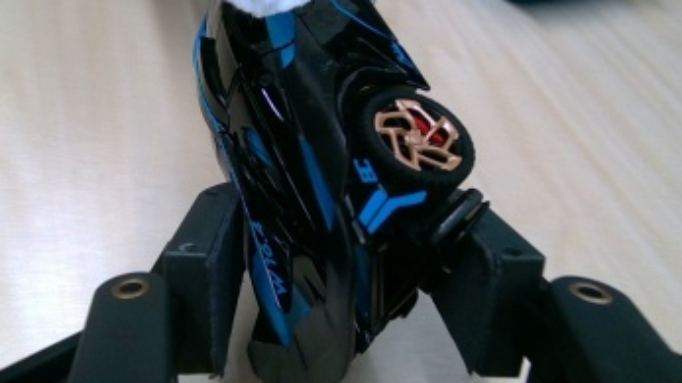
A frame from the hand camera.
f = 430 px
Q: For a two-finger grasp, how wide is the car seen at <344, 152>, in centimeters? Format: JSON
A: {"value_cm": 4.5}
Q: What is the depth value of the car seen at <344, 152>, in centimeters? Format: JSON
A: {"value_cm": 6.8}
